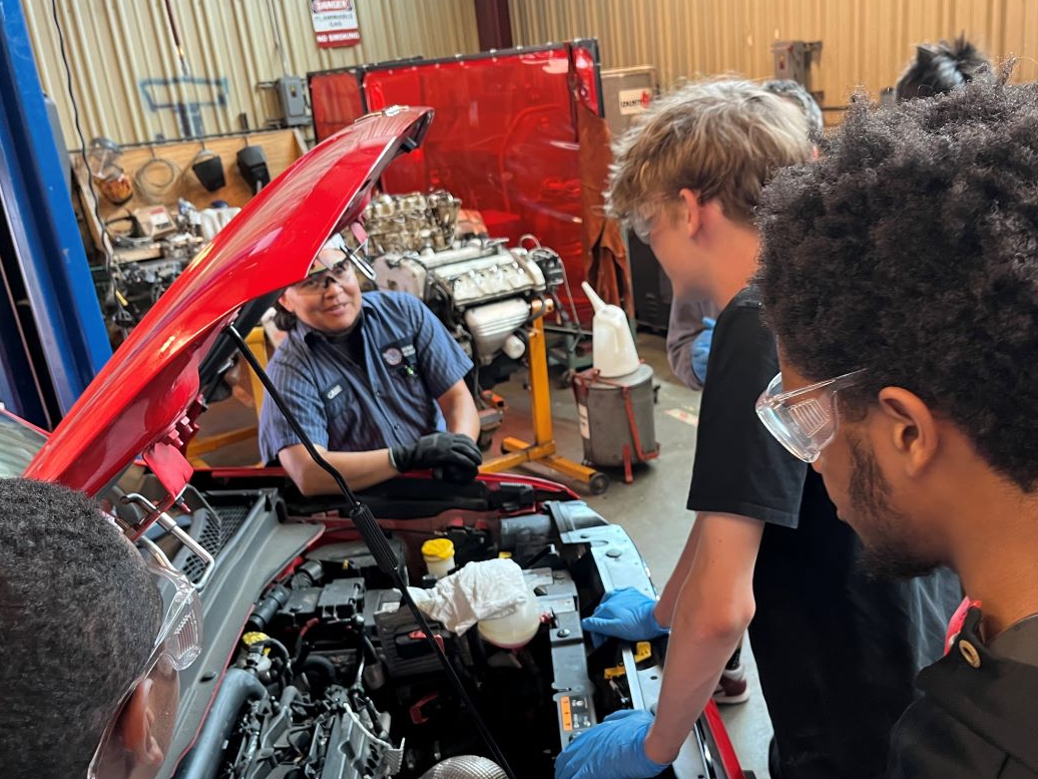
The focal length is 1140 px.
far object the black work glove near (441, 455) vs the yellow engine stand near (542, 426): the yellow engine stand
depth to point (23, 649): 0.95 m
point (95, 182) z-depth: 5.20 m
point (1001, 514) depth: 1.03 m
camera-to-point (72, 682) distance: 0.97 m
